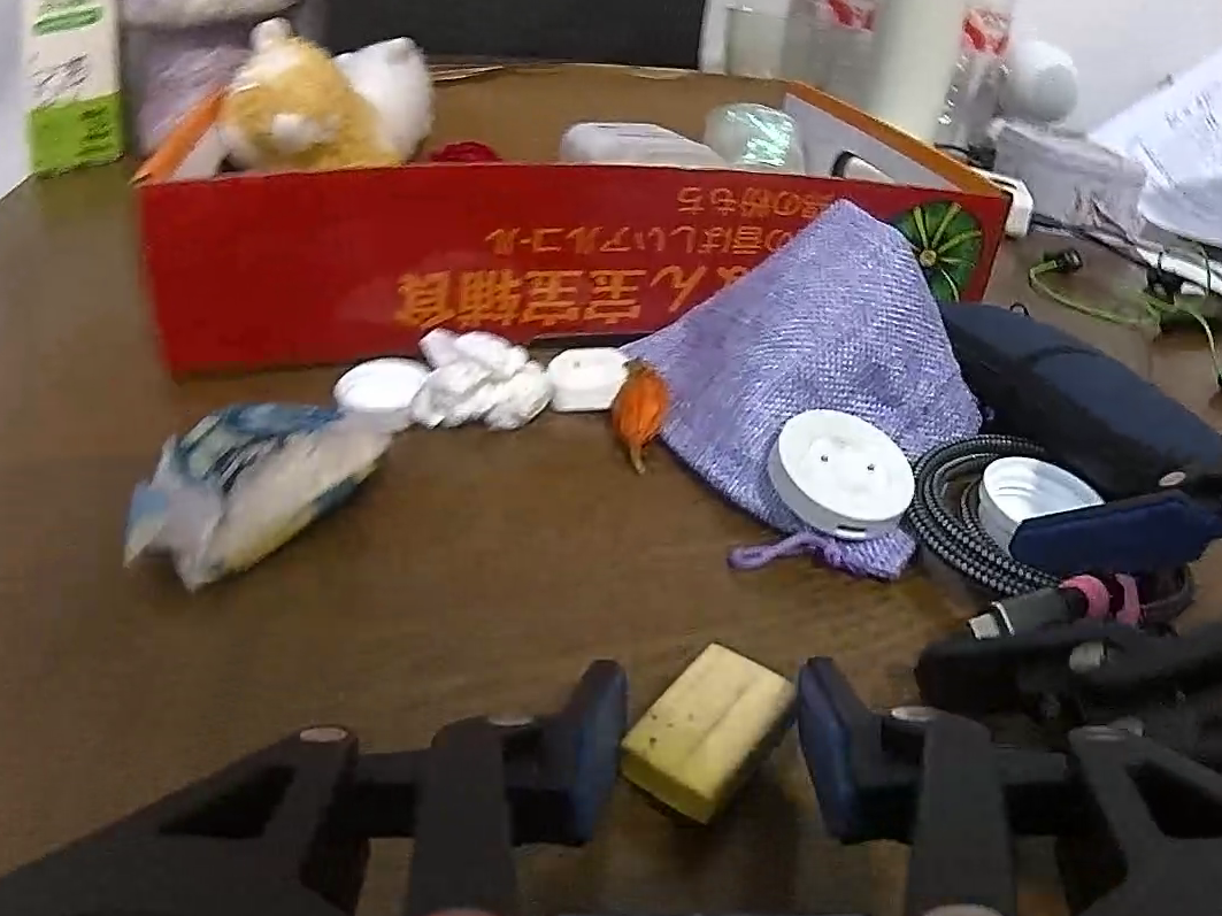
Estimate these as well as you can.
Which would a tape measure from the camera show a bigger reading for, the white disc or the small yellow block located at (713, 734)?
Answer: The white disc
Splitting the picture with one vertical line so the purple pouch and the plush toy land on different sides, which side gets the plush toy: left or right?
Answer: Left
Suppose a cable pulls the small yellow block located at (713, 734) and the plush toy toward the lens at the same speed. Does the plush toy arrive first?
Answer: No
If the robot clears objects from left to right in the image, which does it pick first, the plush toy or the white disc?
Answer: The plush toy
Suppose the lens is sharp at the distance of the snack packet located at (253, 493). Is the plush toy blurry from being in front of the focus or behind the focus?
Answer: Behind the focus
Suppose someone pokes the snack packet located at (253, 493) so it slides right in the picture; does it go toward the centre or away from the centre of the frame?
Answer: Toward the centre
